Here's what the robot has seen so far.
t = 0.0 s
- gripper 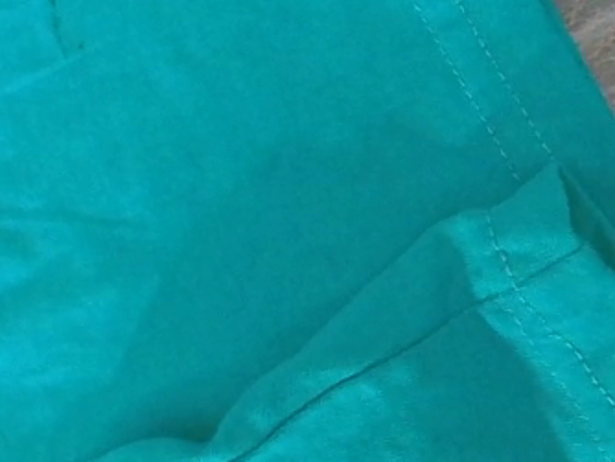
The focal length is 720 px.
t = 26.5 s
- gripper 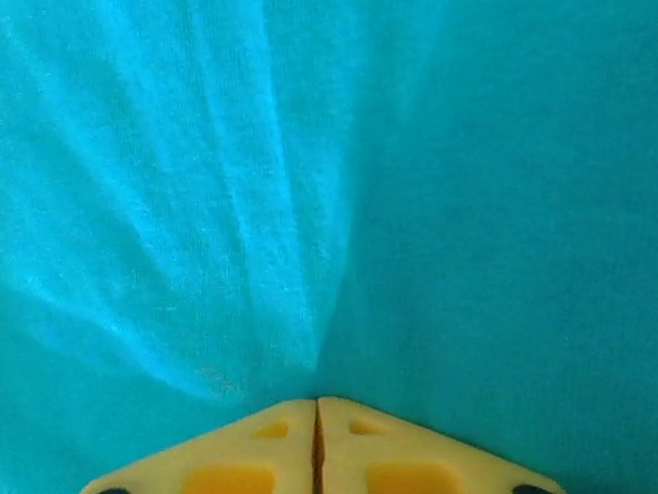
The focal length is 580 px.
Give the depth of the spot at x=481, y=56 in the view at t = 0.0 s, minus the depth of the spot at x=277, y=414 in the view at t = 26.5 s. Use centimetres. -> 5.5
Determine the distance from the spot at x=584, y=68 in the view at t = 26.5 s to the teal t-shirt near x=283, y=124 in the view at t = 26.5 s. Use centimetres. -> 4.3
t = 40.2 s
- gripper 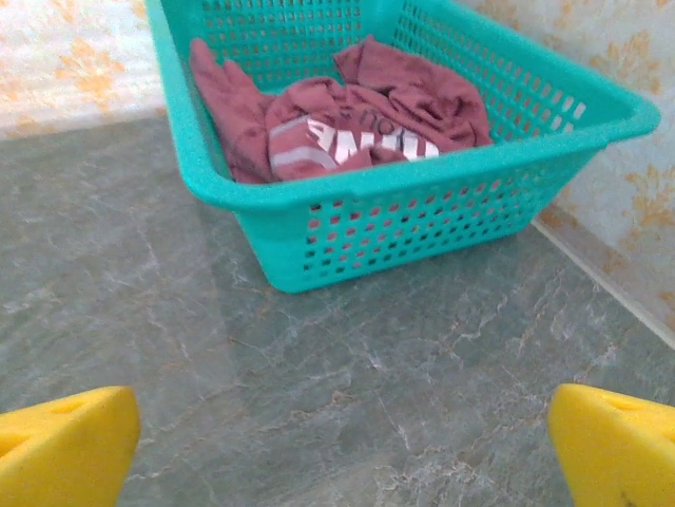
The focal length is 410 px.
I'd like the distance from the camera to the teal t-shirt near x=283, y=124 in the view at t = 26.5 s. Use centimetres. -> 8.9
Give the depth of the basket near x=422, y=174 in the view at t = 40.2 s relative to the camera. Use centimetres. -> 17.5
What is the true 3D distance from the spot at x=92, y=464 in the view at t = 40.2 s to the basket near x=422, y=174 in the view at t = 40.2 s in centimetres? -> 14.7
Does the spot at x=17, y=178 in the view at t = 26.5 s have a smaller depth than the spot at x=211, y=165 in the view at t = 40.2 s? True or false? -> True
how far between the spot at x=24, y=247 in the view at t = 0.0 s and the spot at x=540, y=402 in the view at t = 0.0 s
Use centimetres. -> 11.6
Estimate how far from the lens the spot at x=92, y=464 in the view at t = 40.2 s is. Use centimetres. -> 7.8
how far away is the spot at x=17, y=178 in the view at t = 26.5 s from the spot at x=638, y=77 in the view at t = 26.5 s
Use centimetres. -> 12.3
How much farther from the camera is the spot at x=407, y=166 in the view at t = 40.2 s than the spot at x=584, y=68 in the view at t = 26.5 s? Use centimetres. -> 10.9
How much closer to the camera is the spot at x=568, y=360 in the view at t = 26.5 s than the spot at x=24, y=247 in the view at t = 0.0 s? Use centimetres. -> 9.0
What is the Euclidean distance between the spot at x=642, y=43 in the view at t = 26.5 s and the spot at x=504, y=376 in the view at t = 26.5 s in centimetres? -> 4.5
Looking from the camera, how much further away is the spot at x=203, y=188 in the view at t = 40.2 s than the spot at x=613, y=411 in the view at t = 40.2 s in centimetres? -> 8.6
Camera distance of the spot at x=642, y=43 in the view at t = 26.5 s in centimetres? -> 6.4
